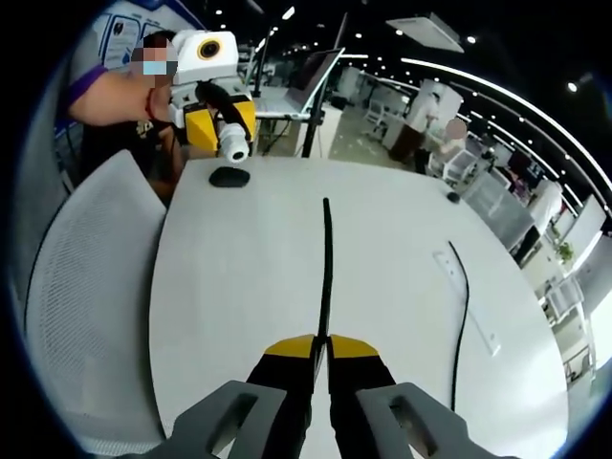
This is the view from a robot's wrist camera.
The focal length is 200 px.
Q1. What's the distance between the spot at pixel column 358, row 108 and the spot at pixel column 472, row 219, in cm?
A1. about 492.8 centimetres

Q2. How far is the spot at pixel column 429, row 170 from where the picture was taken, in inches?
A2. about 97.0 inches

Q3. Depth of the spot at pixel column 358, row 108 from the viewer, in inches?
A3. about 172.6 inches

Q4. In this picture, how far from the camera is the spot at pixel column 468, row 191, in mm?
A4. about 910 millimetres

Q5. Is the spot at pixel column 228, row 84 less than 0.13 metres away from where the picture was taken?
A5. nope

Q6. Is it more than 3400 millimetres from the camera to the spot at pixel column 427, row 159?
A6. nope

